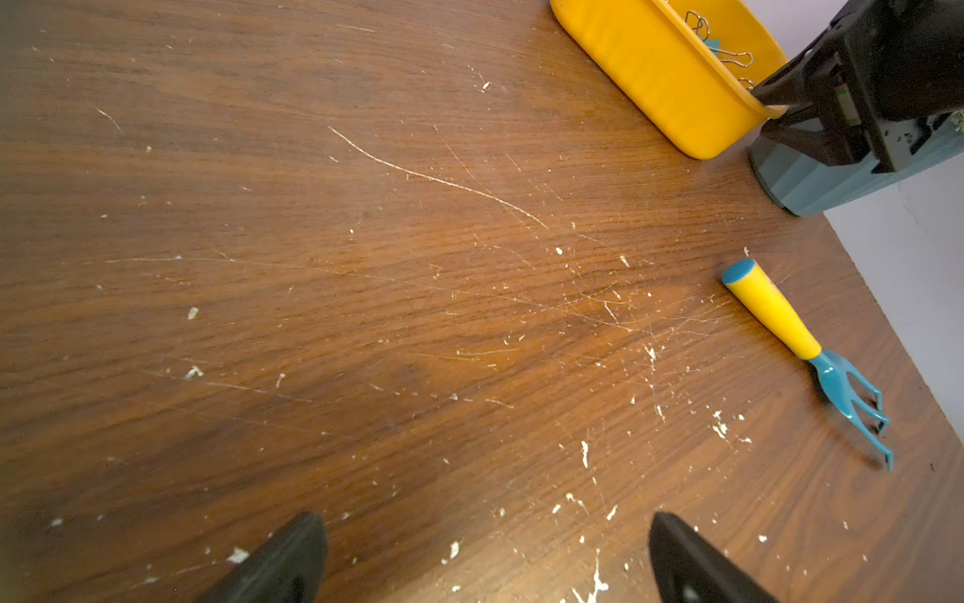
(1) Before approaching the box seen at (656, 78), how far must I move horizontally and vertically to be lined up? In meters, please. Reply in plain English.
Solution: Just 0.16 metres to the right and 0.14 metres up.
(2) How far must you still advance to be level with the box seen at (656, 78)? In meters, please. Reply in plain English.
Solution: 0.31 metres in the pointing direction.
